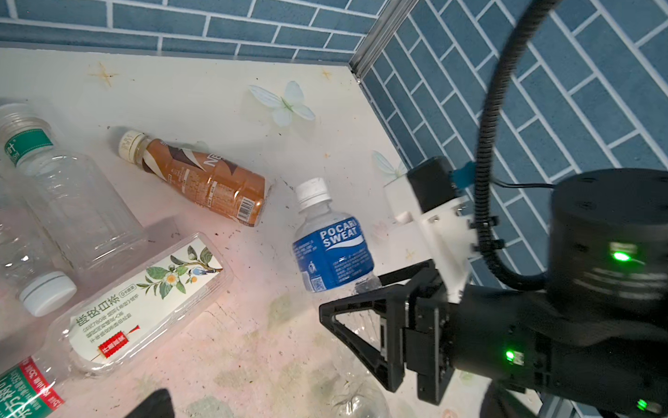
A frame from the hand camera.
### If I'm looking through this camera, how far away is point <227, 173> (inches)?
about 13.7 inches

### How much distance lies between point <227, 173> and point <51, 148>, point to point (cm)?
about 15.4 centimetres

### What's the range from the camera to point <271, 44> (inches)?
about 22.7 inches

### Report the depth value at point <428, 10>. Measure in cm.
about 61.8 centimetres

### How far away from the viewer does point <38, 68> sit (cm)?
about 35.1 centimetres

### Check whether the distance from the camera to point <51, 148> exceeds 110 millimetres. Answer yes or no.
yes

